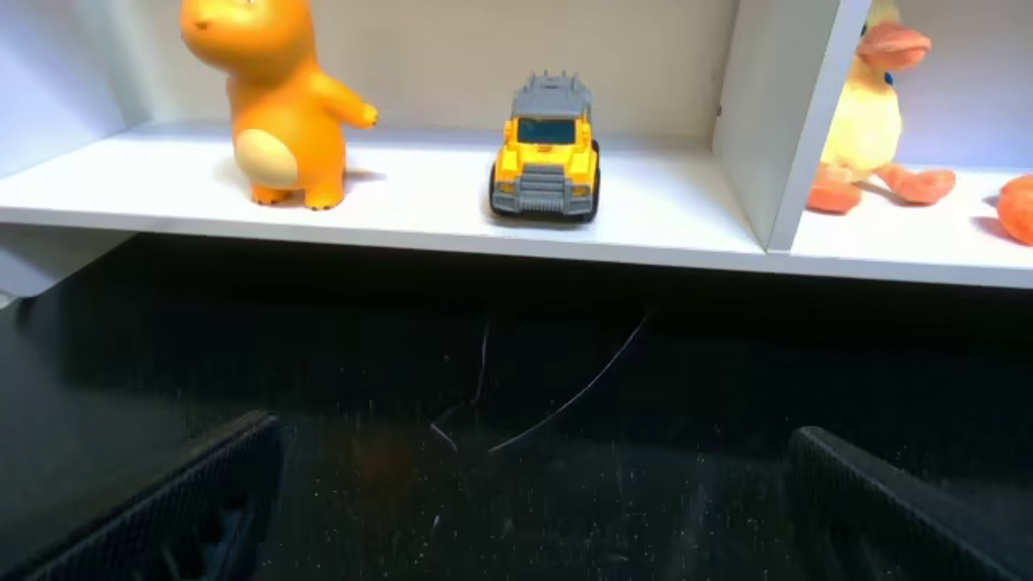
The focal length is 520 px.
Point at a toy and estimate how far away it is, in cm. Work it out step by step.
Location: (546, 162)
Edge pixels: (504, 142), (597, 149)
Apparent size = sqrt((597 - 504)**2 + (149 - 142)**2) = 93 px
Actual size ~ 5.3 cm
Depth = focal length * actual size / apparent size = 520 * 5.3 / 93 = 29.6 cm
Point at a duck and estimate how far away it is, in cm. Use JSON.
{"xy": [859, 154], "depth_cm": 31.8}
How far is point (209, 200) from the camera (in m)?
0.347
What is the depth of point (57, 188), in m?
0.371
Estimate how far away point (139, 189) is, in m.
0.366
